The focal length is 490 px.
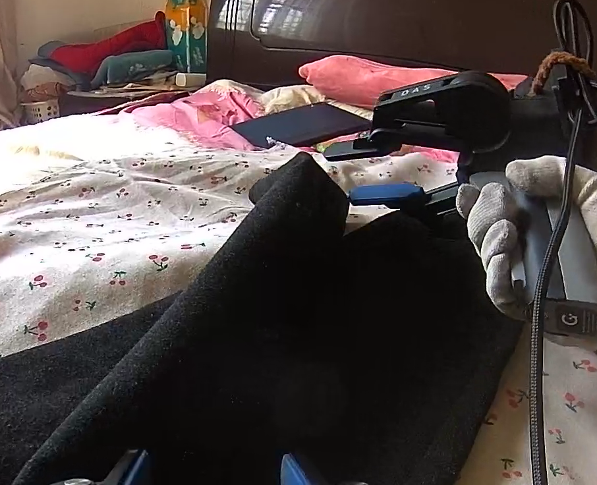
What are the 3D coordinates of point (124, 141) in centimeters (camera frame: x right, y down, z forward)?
(-24.5, -15.5, 67.8)

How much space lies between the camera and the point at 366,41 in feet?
3.58

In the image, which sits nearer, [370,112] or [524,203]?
[524,203]

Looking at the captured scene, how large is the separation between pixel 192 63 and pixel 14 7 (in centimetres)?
94.2

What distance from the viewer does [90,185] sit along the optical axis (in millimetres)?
490

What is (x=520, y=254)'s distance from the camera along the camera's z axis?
0.22 m

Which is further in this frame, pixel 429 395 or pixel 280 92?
pixel 280 92

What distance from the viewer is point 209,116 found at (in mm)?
839

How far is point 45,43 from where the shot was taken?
1848 mm

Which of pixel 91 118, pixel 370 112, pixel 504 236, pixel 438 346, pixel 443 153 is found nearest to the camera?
pixel 504 236

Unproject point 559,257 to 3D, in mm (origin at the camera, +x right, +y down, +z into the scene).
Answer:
(117, 1, 197)

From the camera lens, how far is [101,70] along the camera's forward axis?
5.061 ft

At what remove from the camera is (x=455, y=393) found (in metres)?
0.22

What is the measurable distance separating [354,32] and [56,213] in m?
0.91

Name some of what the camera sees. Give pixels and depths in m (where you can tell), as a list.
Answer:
- pink pillow [354,71]: 0.816 m
- nightstand [81,103]: 1.549 m
- cable [536,350]
- flat dark box [302,125]: 0.840 m

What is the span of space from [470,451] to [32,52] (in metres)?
2.24

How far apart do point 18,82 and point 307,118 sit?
1.54 meters

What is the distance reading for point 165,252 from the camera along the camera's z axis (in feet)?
1.06
